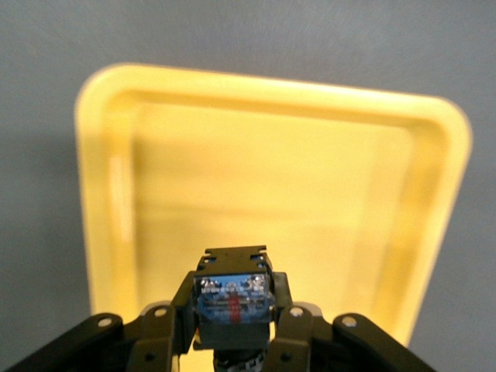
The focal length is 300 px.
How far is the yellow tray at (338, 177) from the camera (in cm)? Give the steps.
True size ≈ 27.0 cm
Edge pixels: (81, 189), (448, 218)
Size in the image = sqrt((448 - 81)^2 + (218 - 189)^2) = 368 px
Distance from the camera = focal length * true size / size in the image = 300 * 27.0 / 368 = 22.0 cm
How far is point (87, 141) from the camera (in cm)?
19.1
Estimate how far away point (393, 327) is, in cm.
26.7
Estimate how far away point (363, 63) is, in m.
0.219
